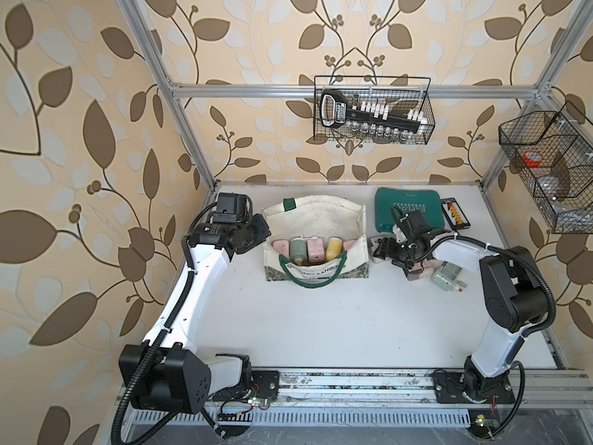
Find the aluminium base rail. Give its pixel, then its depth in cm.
(311, 387), 76.3 cm
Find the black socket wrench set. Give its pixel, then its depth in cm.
(360, 118), 86.5 cm
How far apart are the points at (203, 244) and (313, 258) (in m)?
0.459
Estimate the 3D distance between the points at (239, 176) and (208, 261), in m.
0.788
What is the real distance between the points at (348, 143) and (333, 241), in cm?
39.5
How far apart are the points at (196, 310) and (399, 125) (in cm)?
71.1
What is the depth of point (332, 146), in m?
1.115
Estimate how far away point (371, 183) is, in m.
1.247
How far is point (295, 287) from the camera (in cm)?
82.8
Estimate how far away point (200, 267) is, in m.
0.494
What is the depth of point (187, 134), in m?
1.042
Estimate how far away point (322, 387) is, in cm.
76.2
